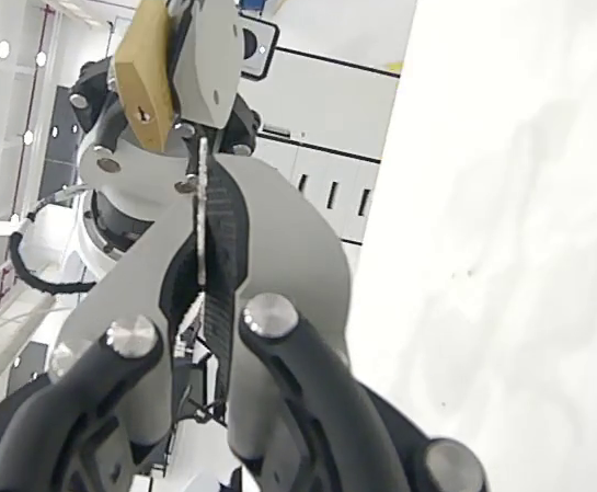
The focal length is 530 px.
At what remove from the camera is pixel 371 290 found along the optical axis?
60.7cm

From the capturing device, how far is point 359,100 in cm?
208.9

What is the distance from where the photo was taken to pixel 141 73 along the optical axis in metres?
0.163

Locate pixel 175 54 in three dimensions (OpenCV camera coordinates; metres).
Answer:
(-0.039, -0.067, 0.171)

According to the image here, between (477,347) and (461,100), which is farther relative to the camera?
(461,100)

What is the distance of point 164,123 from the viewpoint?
181 millimetres

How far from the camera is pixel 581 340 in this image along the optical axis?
313 millimetres

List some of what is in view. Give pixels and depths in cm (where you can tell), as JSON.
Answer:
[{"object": "thin silver key", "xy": [202, 207]}, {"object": "padlock", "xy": [146, 73], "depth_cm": 16.5}]

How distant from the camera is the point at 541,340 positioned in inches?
13.54

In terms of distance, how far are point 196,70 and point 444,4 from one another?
425 millimetres

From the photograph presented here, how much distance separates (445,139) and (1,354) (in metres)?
6.866

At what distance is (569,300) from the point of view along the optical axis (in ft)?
1.066

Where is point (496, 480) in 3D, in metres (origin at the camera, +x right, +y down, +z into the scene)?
(0.122, 0.142, 0.365)

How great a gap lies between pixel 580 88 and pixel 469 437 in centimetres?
23.8

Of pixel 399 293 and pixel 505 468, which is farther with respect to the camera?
pixel 399 293

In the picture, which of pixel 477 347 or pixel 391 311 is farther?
pixel 391 311

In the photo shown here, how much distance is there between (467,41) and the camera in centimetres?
47.3

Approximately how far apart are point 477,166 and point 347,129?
5.654 feet
